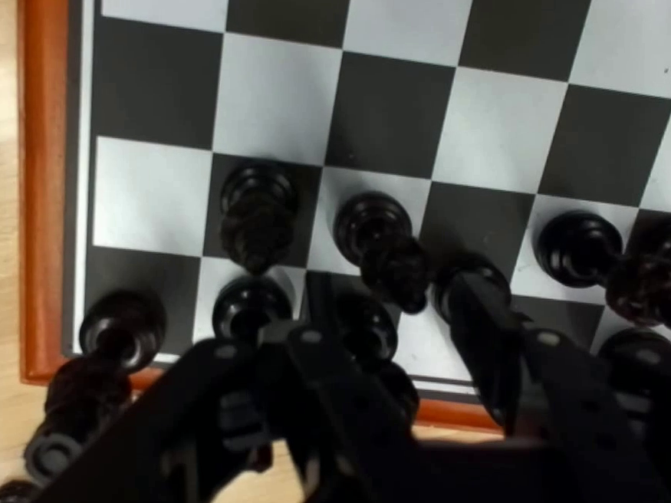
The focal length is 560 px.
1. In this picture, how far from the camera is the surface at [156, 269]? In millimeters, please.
206
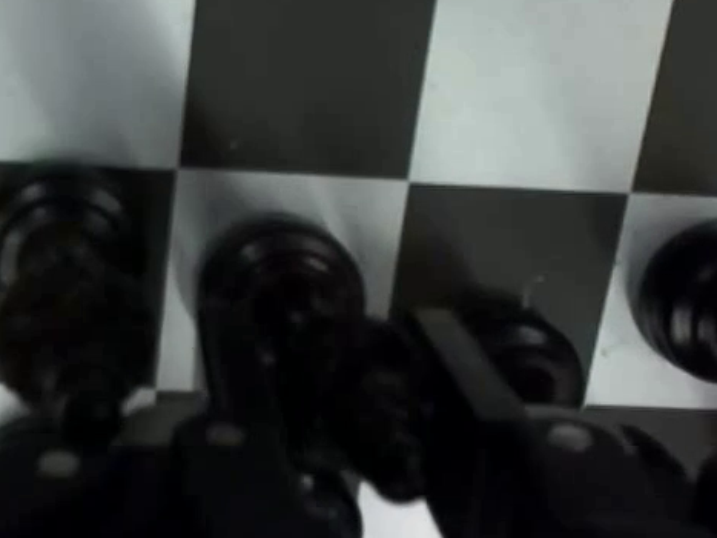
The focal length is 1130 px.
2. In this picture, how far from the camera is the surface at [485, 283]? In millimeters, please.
203
